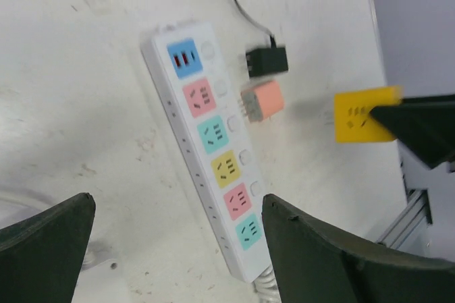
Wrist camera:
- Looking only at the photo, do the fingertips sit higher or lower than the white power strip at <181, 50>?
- The fingertips are lower in the photo.
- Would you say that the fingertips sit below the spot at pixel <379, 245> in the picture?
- No.
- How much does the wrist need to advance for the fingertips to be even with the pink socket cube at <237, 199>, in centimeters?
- Roughly 10.4 cm.
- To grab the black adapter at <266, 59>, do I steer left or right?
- The black adapter at <266, 59>? right.
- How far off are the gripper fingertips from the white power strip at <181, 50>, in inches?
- Looks like 7.7 in.
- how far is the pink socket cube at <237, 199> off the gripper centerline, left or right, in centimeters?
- 6.2 cm right, roughly.
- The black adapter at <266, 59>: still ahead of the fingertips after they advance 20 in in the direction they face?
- No.
